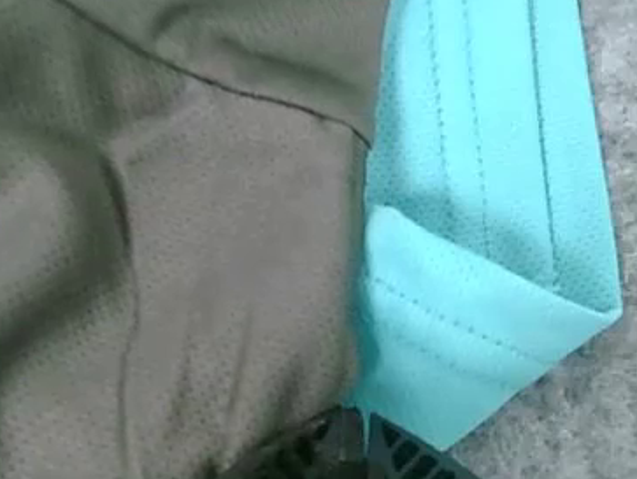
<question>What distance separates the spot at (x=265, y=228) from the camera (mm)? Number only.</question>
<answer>137</answer>
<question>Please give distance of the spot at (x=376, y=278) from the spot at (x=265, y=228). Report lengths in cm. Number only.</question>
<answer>2.1</answer>
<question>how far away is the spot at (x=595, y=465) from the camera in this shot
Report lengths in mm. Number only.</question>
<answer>128</answer>
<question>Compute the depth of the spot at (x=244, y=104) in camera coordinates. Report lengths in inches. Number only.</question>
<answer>5.7</answer>
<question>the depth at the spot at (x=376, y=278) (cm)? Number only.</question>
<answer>13.0</answer>
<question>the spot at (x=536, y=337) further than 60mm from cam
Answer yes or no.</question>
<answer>Yes</answer>
